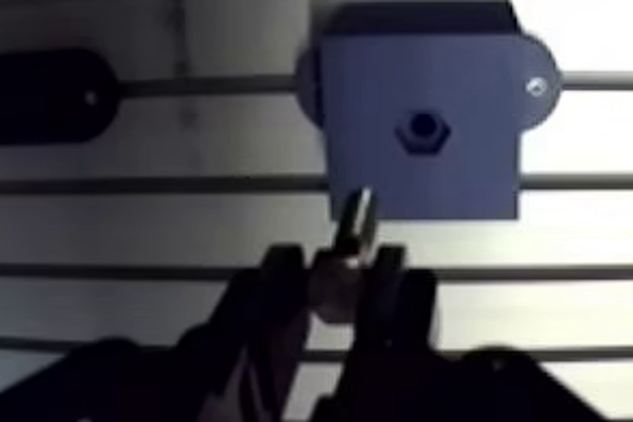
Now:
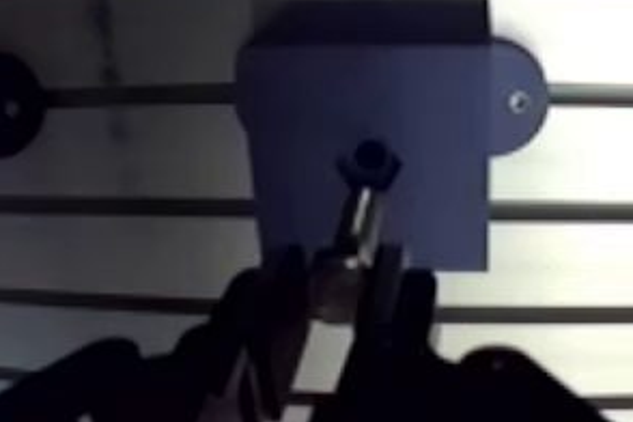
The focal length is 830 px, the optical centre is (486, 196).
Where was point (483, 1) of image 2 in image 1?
[506, 2]
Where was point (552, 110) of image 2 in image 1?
[563, 94]
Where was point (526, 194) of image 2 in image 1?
[543, 166]
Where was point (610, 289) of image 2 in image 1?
[614, 249]
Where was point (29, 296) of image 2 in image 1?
[93, 271]
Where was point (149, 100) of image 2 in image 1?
[216, 90]
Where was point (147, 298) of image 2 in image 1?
[205, 269]
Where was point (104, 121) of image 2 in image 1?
[175, 109]
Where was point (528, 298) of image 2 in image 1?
[544, 258]
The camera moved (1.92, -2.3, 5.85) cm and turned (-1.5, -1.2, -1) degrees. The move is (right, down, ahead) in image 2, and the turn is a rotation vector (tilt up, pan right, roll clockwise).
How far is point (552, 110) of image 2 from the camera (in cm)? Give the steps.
In image 1: (563, 94)
Lens distortion: small
With the camera's turn undone = (563, 94) rotated by (1.5, 1.2, 1) degrees = (583, 73)
Disparity in y = 73 − 110 = -37 px
Pixels from centre = 73 − 196 = -123 px
Depth = (focal length × move down − pixels from centre × move ahead) / disparity = (830 × (-2.3) − (-123) × 5.85) / (-37) = (-1909 − (-719.55)) / (-37) = -1189.45 / (-37) = 32.1 cm
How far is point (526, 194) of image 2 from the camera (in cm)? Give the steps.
In image 1: (543, 166)
Lens distortion: small
With the camera's turn undone = (543, 166) rotated by (1.5, 1.2, 1) degrees = (561, 145)
Disparity in y = 145 − 194 = -49 px
Pixels from centre = 145 − 196 = -51 px
Depth = (focal length × move down − pixels from centre × move ahead) / disparity = (830 × (-2.3) − (-51) × 5.85) / (-49) = (-1909 − (-298.35)) / (-49) = -1610.65 / (-49) = 32.9 cm
